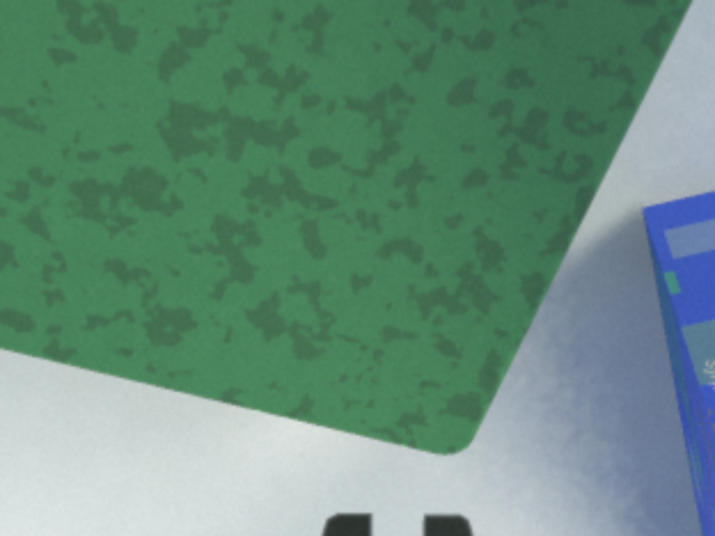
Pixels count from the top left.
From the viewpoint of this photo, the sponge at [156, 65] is 122 millimetres away.
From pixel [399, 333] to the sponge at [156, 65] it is 39 millimetres.
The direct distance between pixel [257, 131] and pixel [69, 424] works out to 83 millimetres.
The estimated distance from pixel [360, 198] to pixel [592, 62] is 26 millimetres.
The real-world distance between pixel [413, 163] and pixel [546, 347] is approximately 65 millimetres.
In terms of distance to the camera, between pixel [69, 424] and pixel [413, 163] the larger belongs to pixel [69, 424].
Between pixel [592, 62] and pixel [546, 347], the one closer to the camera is pixel [592, 62].
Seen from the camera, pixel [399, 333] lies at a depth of 140 millimetres.
